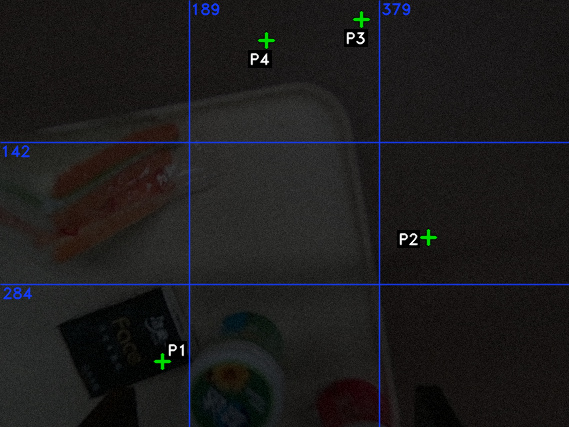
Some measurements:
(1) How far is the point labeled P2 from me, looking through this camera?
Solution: The depth is 31.8 cm.
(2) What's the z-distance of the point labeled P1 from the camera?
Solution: The depth is 31.1 cm.
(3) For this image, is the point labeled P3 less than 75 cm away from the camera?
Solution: Yes.
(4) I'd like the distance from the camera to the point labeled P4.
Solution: It's 31.1 cm away.
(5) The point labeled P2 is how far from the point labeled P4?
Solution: Around 16.9 cm, point to point.
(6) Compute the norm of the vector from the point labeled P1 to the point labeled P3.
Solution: Straight line: 25.7 cm.
